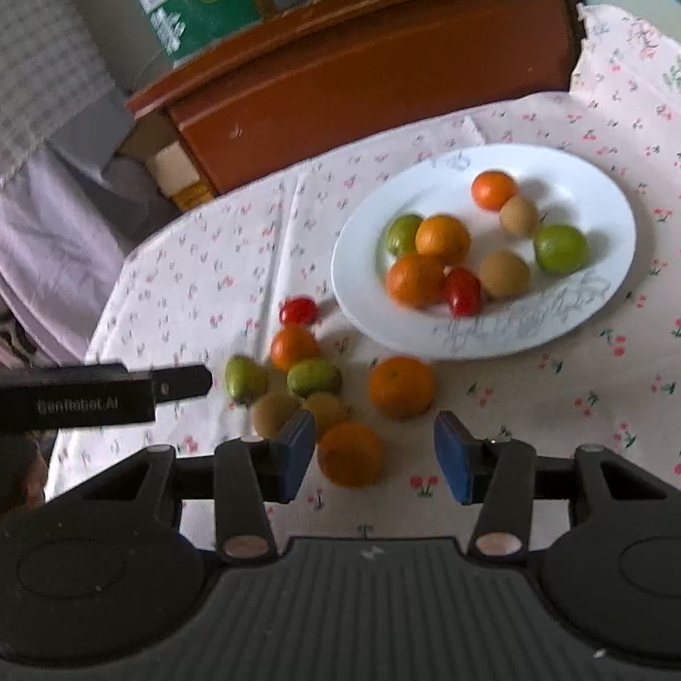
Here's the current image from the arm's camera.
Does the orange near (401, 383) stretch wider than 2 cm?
Yes
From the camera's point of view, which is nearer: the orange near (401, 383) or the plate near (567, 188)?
The orange
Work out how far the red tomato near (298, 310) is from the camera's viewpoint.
28.2 cm
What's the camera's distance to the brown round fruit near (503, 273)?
22.6 cm
